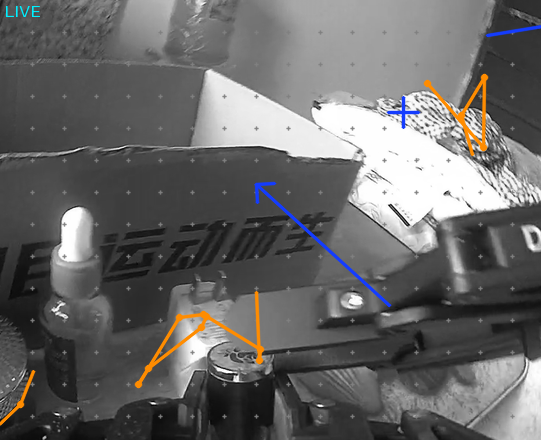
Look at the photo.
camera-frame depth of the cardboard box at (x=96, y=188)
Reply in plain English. 17.7 cm from the camera.
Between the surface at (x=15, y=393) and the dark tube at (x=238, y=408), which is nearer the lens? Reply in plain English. the dark tube at (x=238, y=408)
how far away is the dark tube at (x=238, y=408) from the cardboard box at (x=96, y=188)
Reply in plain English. approx 11.3 cm
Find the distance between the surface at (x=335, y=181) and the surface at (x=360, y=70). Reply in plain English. Roughly 231.5 cm in a straight line.
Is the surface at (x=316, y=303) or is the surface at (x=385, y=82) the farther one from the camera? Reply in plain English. The surface at (x=385, y=82).
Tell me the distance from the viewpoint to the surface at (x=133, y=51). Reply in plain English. Estimated at 168.8 cm.
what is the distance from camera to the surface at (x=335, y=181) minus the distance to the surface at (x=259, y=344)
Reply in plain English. Something like 15.2 cm.
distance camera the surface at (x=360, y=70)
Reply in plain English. Close to 237.4 cm.
